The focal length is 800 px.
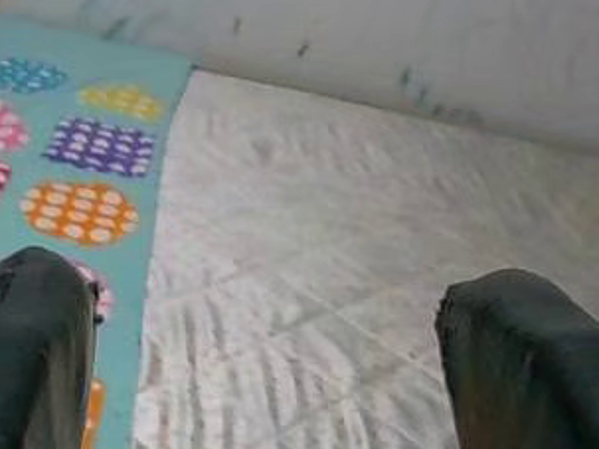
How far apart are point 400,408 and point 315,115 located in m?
0.693

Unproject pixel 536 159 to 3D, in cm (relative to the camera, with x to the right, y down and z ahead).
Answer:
(39.3, -10.7, 141.4)

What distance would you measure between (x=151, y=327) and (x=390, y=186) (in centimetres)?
51.3

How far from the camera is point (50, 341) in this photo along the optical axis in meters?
0.071

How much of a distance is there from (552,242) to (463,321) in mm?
1073

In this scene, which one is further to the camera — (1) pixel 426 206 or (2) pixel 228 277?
(1) pixel 426 206

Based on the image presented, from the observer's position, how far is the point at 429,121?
56.65 inches

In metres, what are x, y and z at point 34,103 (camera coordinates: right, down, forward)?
(-0.362, -0.164, 1.067)

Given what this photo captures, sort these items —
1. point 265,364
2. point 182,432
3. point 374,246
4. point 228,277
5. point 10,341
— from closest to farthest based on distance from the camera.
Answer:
1. point 10,341
2. point 182,432
3. point 265,364
4. point 228,277
5. point 374,246

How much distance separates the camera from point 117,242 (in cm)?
83.9

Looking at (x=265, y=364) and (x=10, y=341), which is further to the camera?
(x=265, y=364)

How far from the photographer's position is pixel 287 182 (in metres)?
1.074

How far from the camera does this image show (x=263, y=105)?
4.274 ft

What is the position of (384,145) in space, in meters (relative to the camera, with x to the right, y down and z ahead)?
(0.129, -0.122, 1.289)

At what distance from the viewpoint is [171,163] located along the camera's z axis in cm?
103.7

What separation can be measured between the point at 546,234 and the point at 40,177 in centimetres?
68.3

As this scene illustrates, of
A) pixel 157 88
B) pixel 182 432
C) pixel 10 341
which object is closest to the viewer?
pixel 10 341

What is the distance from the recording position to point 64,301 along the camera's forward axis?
81 mm

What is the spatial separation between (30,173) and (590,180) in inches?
36.01

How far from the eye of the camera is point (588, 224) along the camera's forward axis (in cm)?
121.7

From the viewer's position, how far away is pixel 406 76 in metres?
1.450

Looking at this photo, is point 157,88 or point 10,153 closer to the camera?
point 10,153
